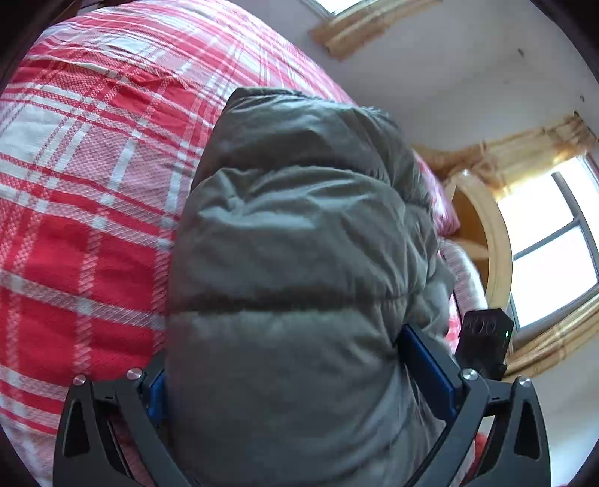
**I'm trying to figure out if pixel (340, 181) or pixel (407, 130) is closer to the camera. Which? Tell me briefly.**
Out of pixel (340, 181) and pixel (407, 130), closest to the camera is pixel (340, 181).

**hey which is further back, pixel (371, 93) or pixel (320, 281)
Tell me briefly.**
Comparing pixel (320, 281) and pixel (371, 93), the more distant object is pixel (371, 93).

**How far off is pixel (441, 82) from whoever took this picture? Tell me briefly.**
From the lens, pixel (441, 82) is about 4.9 feet away.

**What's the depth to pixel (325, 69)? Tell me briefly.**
The distance between the lens and pixel (325, 69) is 5.0 feet.

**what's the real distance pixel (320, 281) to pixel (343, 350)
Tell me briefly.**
Going straight from pixel (320, 281) to pixel (343, 350) covers 0.1 feet.

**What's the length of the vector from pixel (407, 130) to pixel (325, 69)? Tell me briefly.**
Taking depth into account, pixel (407, 130) and pixel (325, 69) are 3.3 feet apart.

